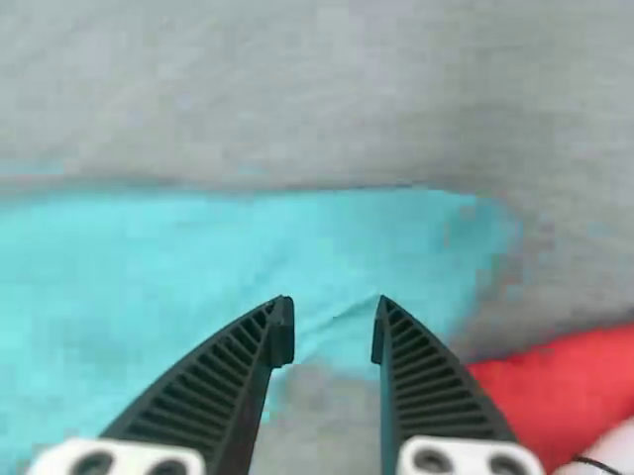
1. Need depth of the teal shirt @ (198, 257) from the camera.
22.0 cm
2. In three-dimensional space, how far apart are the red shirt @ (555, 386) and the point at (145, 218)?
20.7 cm
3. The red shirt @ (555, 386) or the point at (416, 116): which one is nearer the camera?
The red shirt @ (555, 386)
